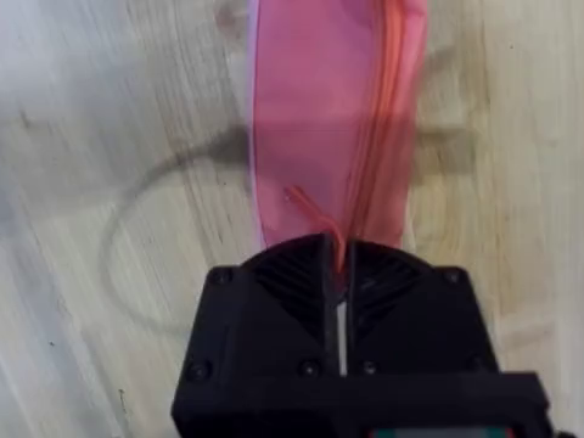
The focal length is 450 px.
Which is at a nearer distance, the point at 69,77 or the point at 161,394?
the point at 69,77

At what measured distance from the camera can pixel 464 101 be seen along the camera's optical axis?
0.271 m

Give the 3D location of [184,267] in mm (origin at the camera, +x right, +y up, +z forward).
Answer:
(-68, -31, 294)

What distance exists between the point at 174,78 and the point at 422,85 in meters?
0.149

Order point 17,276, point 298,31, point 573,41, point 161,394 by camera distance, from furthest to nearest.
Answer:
point 161,394, point 17,276, point 573,41, point 298,31

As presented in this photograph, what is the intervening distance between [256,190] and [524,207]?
18.0 centimetres

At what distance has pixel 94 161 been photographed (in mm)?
277

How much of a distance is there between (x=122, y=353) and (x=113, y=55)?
0.188 metres

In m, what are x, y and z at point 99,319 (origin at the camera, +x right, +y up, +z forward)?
(-0.124, -0.065, 0.302)

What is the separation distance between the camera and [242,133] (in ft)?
0.899

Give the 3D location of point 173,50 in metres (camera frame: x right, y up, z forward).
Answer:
(-0.068, 0.097, 0.262)

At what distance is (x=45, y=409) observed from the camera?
317mm

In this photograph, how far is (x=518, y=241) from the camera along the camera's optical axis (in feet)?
0.964

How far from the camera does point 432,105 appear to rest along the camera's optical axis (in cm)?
27.1

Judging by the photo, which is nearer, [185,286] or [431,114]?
[431,114]

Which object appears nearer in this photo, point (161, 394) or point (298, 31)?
point (298, 31)

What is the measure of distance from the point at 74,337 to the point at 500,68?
32.2cm

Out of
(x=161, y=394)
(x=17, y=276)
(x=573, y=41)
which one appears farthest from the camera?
(x=161, y=394)

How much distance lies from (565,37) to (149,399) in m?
0.362

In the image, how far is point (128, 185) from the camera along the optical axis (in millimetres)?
281

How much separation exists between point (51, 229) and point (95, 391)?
0.114 m

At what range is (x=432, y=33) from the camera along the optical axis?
26.1 centimetres

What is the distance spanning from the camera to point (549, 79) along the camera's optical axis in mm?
268
